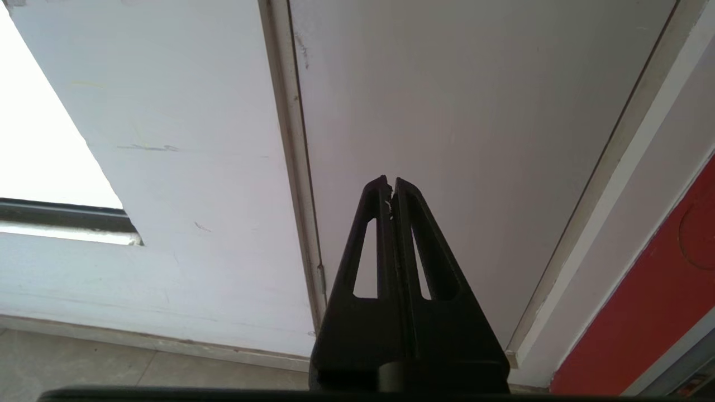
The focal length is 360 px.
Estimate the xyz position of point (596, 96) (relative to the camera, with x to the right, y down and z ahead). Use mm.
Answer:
(355, -160, 535)

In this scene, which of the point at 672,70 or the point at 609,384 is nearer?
the point at 672,70

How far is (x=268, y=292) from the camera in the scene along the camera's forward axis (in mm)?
914

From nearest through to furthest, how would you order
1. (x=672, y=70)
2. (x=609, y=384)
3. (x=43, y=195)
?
(x=672, y=70)
(x=609, y=384)
(x=43, y=195)

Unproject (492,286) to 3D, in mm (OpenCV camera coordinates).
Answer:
(308, 187, 826)

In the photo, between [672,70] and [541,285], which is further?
[541,285]

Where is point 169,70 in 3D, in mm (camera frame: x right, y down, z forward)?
(-299, -212, 574)

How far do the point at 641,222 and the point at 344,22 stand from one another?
0.587 m

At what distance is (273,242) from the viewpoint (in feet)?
2.602

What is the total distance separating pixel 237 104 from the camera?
0.596m

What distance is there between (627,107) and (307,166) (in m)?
0.528

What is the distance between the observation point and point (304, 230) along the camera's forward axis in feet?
2.592

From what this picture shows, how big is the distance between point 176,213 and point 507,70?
0.691 metres

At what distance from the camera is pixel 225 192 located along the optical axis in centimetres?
72.1

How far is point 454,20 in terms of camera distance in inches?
19.80

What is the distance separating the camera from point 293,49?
1.839 feet

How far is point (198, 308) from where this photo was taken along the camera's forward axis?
39.91 inches

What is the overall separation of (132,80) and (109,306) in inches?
31.84

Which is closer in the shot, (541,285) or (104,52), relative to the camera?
(104,52)

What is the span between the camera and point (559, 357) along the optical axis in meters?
0.889

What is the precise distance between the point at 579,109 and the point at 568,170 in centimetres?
11.1

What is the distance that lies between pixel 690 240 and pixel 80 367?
1.595 metres

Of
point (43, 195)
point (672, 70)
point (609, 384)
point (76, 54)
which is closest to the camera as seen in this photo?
point (672, 70)
